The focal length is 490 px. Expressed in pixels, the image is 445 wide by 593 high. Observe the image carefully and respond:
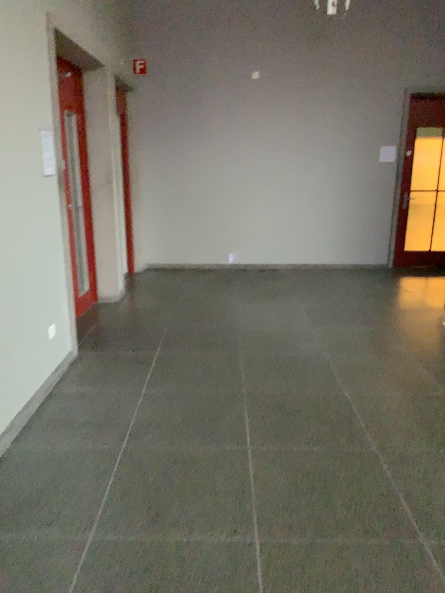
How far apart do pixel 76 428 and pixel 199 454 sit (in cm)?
77

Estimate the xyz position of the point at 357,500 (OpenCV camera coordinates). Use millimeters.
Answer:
(627, 975, 2273)

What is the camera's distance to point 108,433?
2.81m

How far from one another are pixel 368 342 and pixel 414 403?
1.14 metres

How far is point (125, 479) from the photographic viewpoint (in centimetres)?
240

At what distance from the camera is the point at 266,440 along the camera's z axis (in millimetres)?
2762

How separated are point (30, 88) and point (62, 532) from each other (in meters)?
2.54

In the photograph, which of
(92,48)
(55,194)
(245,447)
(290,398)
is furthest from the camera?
(92,48)

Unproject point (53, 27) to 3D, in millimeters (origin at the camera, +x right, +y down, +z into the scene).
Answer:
(-1193, -1860, 3479)

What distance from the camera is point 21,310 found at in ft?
9.60

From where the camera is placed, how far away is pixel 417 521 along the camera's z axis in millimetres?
2143

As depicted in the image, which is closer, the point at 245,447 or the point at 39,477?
the point at 39,477

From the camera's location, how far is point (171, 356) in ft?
12.9

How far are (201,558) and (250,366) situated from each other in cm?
193

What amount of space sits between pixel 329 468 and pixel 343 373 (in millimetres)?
1245

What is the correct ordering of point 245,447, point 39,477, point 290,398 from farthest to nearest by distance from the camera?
1. point 290,398
2. point 245,447
3. point 39,477

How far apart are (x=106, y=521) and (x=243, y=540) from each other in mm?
595

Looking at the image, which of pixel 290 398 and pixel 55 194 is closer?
pixel 290 398

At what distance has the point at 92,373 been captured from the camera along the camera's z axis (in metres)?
3.63

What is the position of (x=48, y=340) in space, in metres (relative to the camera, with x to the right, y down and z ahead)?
(-1.18, 0.34, 3.35)

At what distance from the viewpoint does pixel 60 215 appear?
3.65 metres

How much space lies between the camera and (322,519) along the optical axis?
215cm
